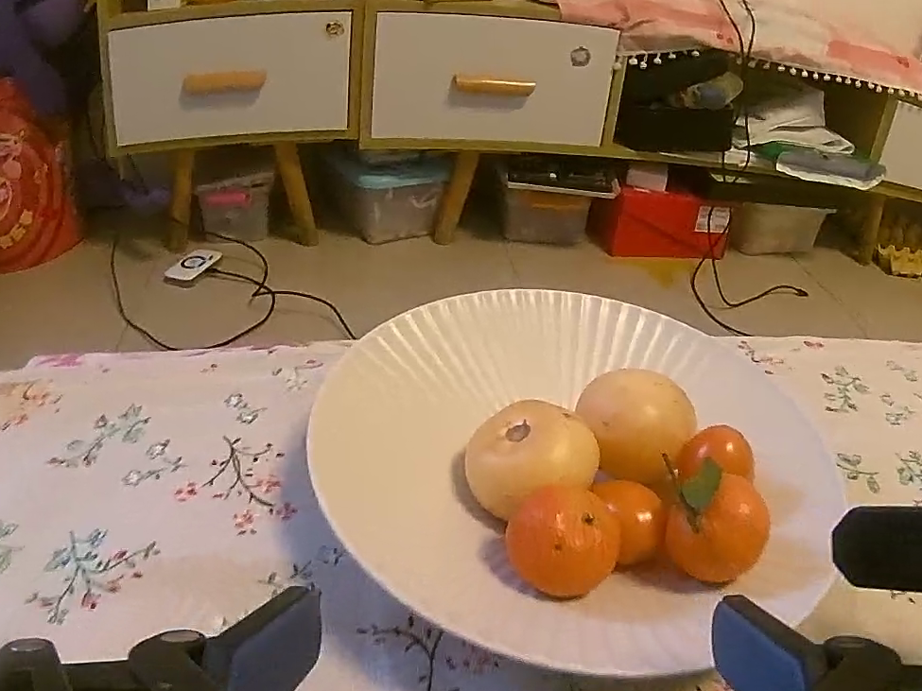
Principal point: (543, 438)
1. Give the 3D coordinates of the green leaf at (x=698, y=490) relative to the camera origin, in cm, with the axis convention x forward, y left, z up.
23.5, -6.2, -1.7
